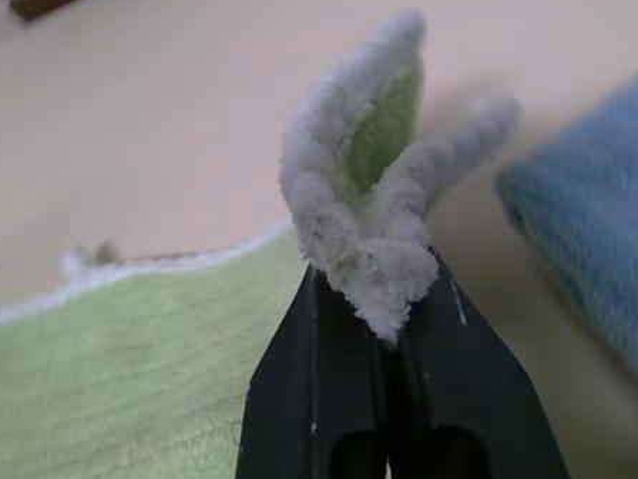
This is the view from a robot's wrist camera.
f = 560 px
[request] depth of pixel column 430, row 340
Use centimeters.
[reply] 6.4 cm, roughly.
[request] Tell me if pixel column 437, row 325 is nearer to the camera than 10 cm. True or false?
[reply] True.
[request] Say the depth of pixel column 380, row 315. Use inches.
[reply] Pixel column 380, row 315 sits about 2.6 in away.
